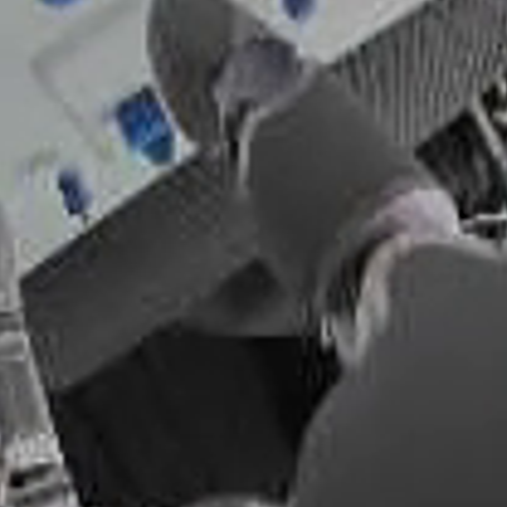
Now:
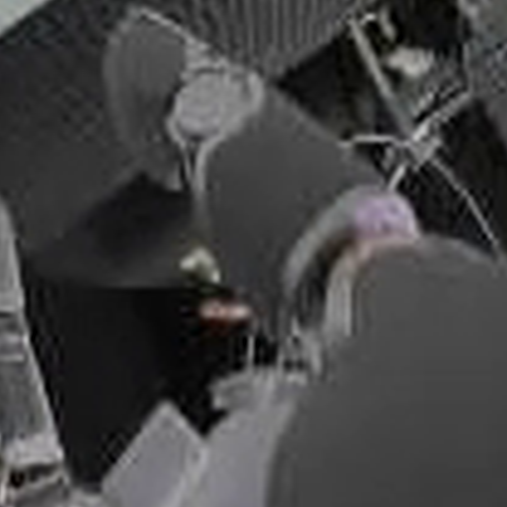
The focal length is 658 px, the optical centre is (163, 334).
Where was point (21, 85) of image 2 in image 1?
[204, 186]
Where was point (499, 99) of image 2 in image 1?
out of view
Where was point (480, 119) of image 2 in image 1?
out of view
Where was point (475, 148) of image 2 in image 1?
out of view
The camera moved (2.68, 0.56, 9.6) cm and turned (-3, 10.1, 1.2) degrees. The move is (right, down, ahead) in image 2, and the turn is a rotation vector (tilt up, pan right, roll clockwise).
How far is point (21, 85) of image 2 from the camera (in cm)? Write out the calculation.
In image 1: (204, 186)
Lens distortion: too large to triangulate
Depth ≈ 36.1 cm
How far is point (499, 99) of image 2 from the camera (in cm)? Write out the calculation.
In image 1: out of view, so can't triangulate
Depth ≈ 110.3 cm
